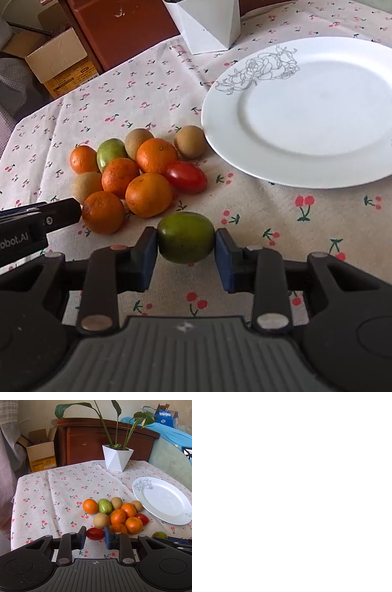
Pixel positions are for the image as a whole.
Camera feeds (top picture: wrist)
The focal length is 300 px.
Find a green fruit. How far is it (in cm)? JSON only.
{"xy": [185, 236], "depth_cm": 13.5}
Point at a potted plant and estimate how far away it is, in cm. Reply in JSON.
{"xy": [208, 10], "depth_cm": 33.3}
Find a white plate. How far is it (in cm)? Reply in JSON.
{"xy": [321, 168], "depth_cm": 17.5}
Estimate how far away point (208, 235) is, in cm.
13.8
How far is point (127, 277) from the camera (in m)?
0.093
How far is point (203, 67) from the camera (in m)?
0.343
